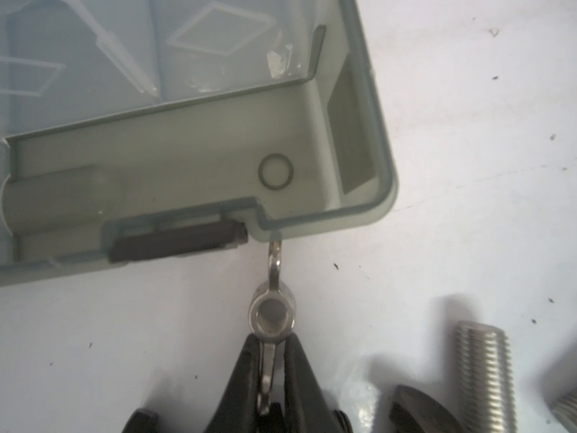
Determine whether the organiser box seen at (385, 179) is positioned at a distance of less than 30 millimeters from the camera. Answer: no
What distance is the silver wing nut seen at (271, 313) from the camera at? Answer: about 93 millimeters
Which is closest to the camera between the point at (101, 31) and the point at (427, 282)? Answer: the point at (101, 31)
